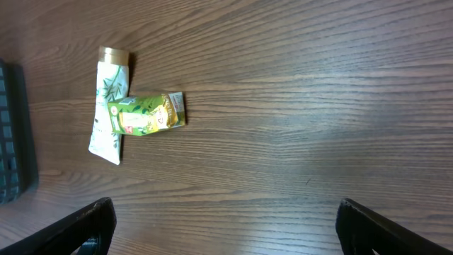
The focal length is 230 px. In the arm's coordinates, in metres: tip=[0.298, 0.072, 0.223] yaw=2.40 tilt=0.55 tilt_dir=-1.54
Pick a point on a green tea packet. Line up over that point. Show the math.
Green tea packet: pixel (144, 115)
Going straight down, the gripper lands at: (293, 145)
Gap right in the image ≈ -0.218 m
Gap up in the image ≈ 0.039 m
Image right, in the arm's axes = (cos(yaw), sin(yaw)) = (cos(2.40), sin(2.40)) = (-0.737, 0.675)
Image up, in the arm's axes = (-sin(yaw), cos(yaw)) = (-0.675, -0.737)
Move = gap right · image right + gap up · image up = -0.218 · (-0.737, 0.675) + 0.039 · (-0.675, -0.737) = (0.134, -0.176) m
Target = tip + move = (0.298, 0.072) + (0.134, -0.176) = (0.432, -0.104) m
Length of the move = √(0.134² + (-0.176)²) = 0.221 m
Lined up before moving (within 0.02 m)? 0.221 ≥ 0.02, so no
